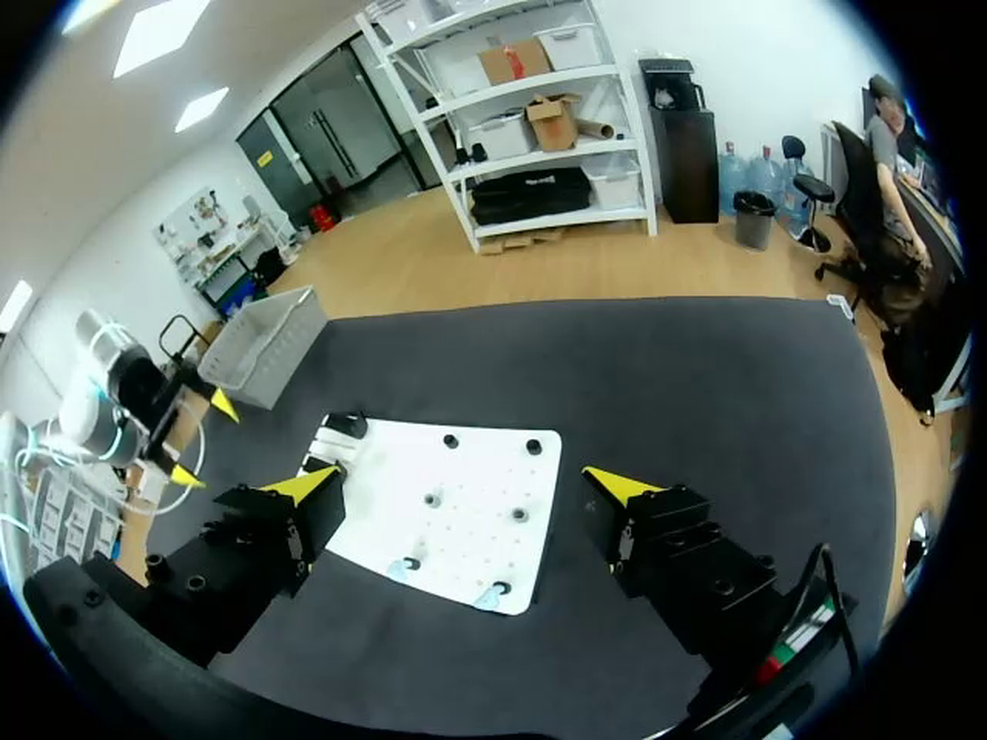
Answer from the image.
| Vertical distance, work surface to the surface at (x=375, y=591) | 0.0 centimetres |
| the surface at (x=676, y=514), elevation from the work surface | 18.2 centimetres |
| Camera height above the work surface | 26.3 centimetres |
